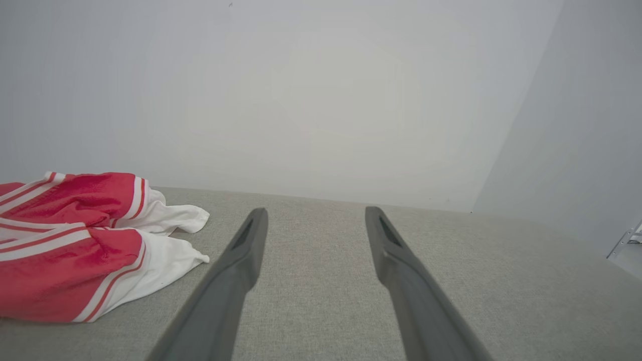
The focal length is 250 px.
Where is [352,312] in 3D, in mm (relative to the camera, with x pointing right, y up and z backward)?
(33, -140, -244)

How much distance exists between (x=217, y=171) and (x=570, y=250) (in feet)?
2.293

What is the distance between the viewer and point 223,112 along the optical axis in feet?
1.771

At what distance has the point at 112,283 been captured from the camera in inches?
8.41

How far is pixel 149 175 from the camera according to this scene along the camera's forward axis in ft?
1.873

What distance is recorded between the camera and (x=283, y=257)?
0.984 feet

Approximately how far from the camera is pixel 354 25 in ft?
1.696

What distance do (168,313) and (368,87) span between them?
1.797ft

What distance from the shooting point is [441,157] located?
693mm

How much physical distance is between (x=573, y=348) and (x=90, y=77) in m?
0.837

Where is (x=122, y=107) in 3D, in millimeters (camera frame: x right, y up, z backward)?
(-410, 135, -501)

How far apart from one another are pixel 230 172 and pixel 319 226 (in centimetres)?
33.3

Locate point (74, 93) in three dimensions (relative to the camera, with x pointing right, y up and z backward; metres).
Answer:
(-0.495, 0.160, -0.476)

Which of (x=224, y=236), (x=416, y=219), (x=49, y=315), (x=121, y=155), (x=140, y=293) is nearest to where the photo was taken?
(x=49, y=315)

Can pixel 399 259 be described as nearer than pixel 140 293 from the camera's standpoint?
Yes

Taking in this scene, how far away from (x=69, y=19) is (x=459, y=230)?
78.0cm

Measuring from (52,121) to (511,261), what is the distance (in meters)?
0.878

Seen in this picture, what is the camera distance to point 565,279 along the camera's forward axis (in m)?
0.314

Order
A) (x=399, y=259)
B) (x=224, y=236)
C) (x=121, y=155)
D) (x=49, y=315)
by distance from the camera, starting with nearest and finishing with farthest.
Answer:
1. (x=399, y=259)
2. (x=49, y=315)
3. (x=224, y=236)
4. (x=121, y=155)

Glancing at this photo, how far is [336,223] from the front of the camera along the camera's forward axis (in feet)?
1.235

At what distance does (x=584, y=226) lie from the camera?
1.596 feet

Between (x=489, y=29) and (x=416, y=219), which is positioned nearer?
(x=416, y=219)

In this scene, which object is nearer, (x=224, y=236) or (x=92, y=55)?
(x=224, y=236)
